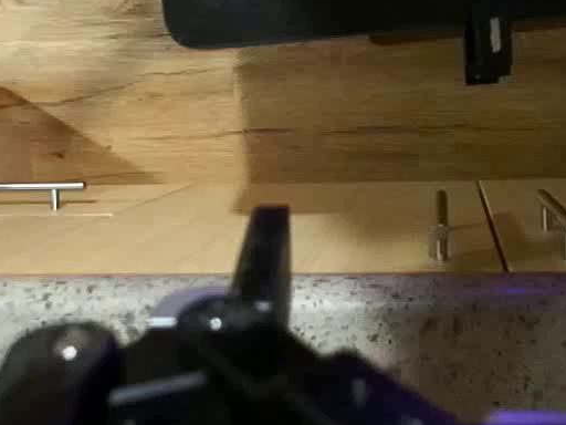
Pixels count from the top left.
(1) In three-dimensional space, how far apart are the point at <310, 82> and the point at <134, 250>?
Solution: 652 millimetres
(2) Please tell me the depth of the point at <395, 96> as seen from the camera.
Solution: 1197 millimetres
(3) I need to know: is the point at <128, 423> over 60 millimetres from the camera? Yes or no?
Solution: yes
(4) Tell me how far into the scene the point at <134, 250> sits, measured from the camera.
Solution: 626 millimetres
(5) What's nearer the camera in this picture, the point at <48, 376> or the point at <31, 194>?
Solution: the point at <48, 376>
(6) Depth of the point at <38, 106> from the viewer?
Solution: 1310 millimetres
